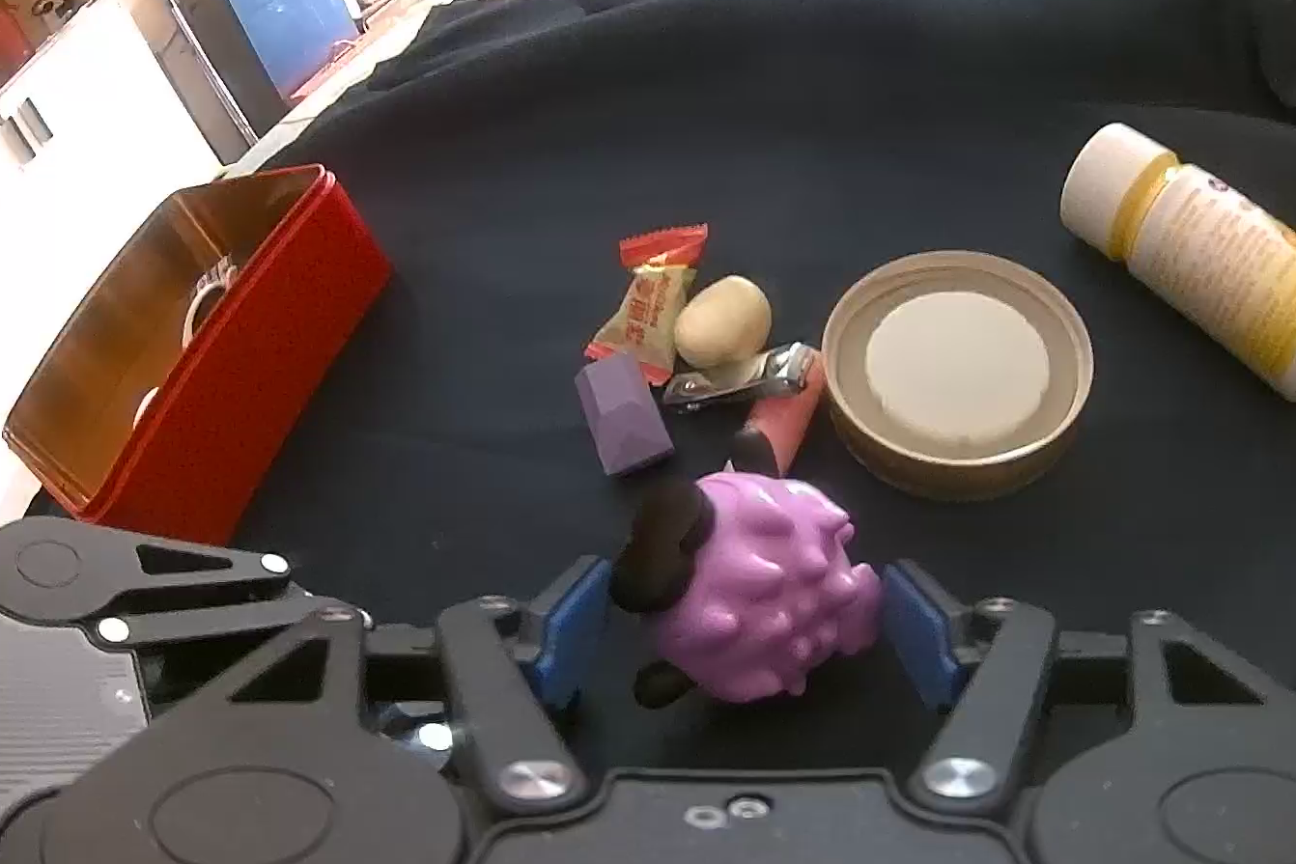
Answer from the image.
Operator: Suppose someone insists the lid at (960, 375) is not closer to the camera than the purple sheep at (767, 616). Are they right or wrong?
Robot: right
Operator: Would a gripper moving from the purple block at (627, 418) to the lid at (960, 375) need to go rightward in the frame?
Robot: yes
Operator: Which way, right or left in the image, would the purple block at (627, 418) be shoved if the lid at (960, 375) were pushed straight into it?
Robot: left
Operator: With pixel rows counted downward from the top edge, which has the smaller row number, the lid at (960, 375) or the purple sheep at (767, 616)?
Robot: the lid
